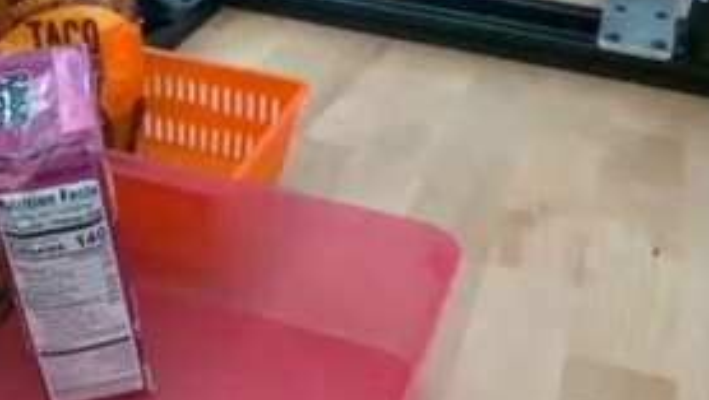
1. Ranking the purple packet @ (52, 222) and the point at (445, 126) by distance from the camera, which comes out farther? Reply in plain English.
the point at (445, 126)
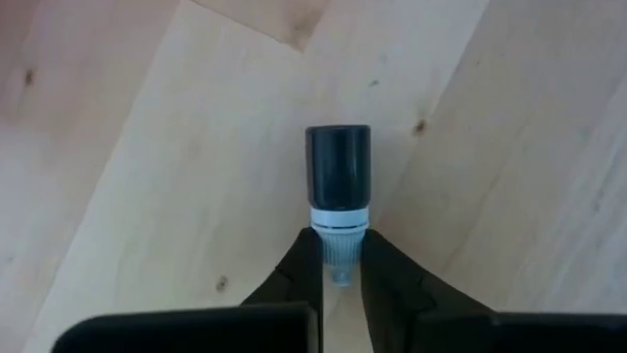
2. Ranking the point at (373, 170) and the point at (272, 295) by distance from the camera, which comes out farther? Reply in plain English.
the point at (373, 170)
